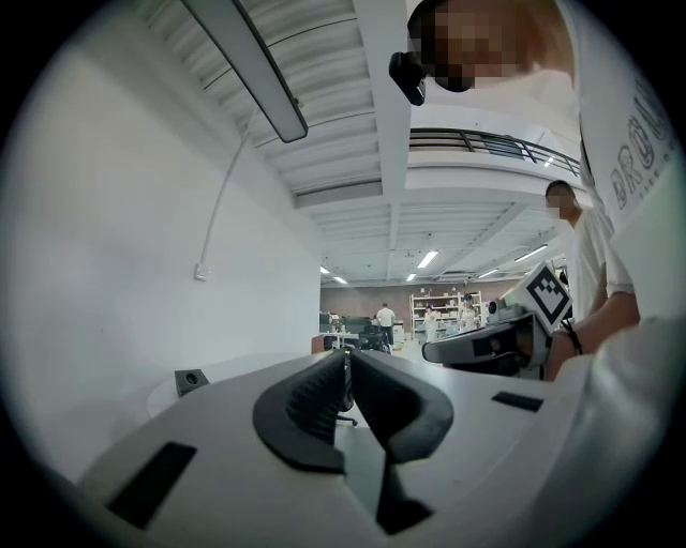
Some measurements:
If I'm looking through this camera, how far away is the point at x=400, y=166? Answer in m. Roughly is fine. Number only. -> 1.3
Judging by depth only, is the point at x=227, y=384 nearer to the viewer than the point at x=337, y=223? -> Yes
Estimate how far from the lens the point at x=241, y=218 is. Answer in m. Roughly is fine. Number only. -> 1.1
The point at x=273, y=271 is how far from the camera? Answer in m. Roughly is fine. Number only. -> 1.5
